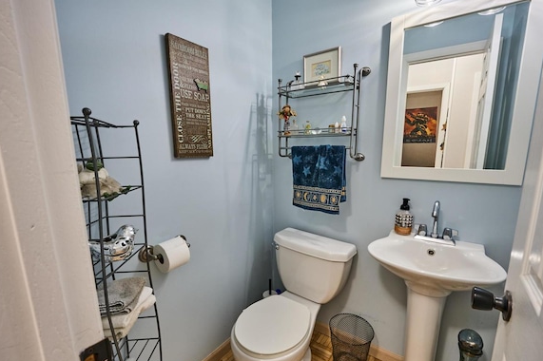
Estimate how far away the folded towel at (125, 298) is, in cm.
84.9
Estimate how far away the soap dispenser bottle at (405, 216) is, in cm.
131.3
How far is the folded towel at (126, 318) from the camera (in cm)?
78.0
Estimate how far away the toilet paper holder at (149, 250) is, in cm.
112.3
